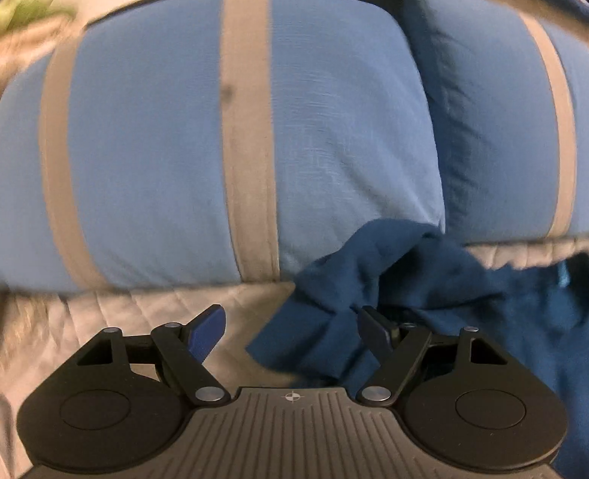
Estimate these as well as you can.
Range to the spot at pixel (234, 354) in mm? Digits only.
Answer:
217
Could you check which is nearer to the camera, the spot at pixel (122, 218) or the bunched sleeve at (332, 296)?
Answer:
bunched sleeve at (332, 296)
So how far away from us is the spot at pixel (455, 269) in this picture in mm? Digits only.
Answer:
177
